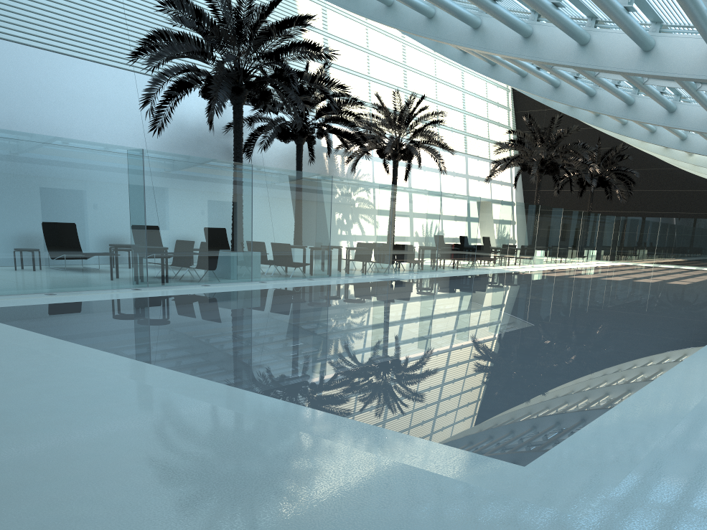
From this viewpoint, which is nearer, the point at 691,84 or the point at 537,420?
the point at 537,420

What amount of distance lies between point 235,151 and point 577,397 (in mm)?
12088

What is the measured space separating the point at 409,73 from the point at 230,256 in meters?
22.0

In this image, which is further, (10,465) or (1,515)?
(10,465)

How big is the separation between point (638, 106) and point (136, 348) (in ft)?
43.8

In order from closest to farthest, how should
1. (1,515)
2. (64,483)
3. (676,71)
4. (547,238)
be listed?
(1,515), (64,483), (676,71), (547,238)

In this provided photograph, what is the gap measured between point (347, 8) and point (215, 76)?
315 cm

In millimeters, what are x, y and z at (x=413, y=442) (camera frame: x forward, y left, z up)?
(4127, -412, -1195)

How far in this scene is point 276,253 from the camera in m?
15.6

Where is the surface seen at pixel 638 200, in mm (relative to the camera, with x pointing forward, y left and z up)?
(38904, -17084, 3762)

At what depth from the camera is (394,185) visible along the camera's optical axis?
63.6 ft

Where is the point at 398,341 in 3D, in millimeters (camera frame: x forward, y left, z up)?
(8107, -589, -983)

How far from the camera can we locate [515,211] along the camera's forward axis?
2637 centimetres

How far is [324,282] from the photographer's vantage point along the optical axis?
16.0 meters

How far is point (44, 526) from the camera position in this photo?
8.69 ft

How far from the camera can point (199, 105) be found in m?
22.4

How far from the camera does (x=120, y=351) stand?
264 inches

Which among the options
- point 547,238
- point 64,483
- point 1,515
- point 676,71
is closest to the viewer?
point 1,515

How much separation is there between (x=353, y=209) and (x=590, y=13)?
879 cm

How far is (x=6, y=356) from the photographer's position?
602cm

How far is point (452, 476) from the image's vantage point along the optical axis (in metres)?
3.49

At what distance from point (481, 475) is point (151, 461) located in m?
1.93

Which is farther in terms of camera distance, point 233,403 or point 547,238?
point 547,238
